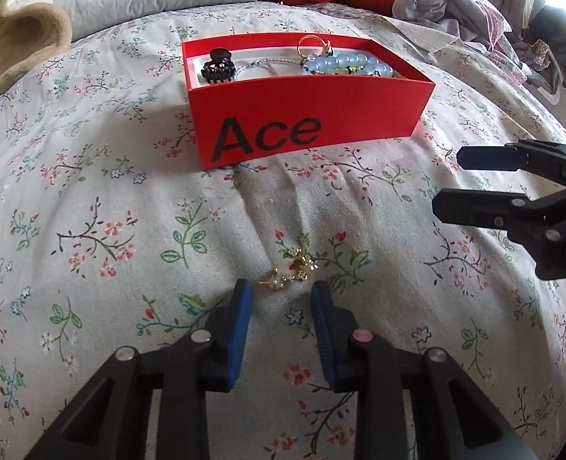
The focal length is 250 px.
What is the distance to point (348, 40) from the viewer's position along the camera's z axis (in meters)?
0.182

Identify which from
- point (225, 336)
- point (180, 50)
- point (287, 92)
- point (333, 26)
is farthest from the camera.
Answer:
point (333, 26)

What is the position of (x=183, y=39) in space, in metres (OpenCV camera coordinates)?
(-0.145, -0.280, 0.275)

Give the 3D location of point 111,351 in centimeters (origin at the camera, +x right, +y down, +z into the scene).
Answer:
(-8.0, 5.7, 8.9)

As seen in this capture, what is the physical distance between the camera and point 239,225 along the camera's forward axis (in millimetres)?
134

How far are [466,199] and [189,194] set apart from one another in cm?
15.0

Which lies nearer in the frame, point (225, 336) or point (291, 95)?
point (225, 336)

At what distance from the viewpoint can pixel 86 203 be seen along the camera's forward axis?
0.406 ft

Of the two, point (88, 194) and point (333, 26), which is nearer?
point (88, 194)

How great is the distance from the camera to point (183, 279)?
0.372 ft

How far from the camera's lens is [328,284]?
0.398 ft

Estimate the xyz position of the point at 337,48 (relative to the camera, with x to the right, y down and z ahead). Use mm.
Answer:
(51, -166, 186)

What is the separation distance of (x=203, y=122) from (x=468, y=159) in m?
0.188

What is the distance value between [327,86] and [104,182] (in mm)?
151

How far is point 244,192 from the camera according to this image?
0.480 ft

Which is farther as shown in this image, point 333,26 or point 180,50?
point 333,26

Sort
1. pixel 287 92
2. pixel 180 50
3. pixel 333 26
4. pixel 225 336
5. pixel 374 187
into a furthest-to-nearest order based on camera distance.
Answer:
pixel 333 26 → pixel 180 50 → pixel 374 187 → pixel 287 92 → pixel 225 336

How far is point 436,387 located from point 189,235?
0.125m

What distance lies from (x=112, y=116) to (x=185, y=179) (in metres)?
0.118

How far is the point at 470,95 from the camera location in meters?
0.279

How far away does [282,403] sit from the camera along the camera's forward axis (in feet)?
0.288

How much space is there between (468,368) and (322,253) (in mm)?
102

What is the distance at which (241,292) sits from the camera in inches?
4.08
